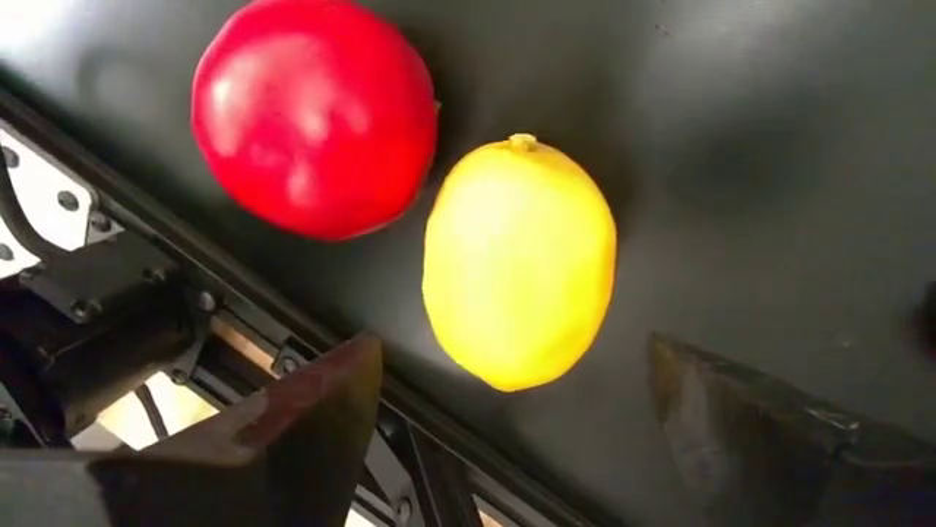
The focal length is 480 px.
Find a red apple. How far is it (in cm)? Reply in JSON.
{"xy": [315, 117], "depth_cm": 11.9}
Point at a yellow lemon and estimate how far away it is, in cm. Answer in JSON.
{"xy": [518, 264], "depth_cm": 12.3}
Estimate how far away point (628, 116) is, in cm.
15.1
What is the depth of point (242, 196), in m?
0.13
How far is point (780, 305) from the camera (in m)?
0.16
